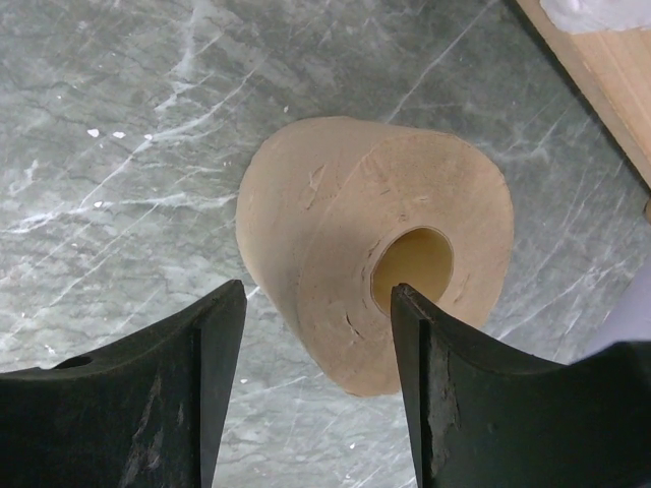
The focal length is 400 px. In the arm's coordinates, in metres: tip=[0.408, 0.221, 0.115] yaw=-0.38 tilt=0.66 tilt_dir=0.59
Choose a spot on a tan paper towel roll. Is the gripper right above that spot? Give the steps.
Tan paper towel roll: pixel (346, 234)
Where the gripper would land: (324, 286)
Error right in the image ≈ 0.008 m
Error up in the image ≈ 0.019 m
Image right, in the arm's axes = (cos(yaw), sin(yaw)) = (cos(-0.38), sin(-0.38)) = (0.929, -0.371)
Image up, in the arm's axes = (-sin(yaw), cos(yaw)) = (0.371, 0.929)
Move = error right × image right + error up × image up = 0.008 × (0.929, -0.371) + 0.019 × (0.371, 0.929) = (0.014, 0.015) m
Goal = tip + move = (0.408, 0.221) + (0.014, 0.015) = (0.422, 0.236) m
Length of the move = √(0.014² + 0.015²) = 0.021 m
Lined up (within 0.02 m)? 0.021 ≥ 0.02, so no
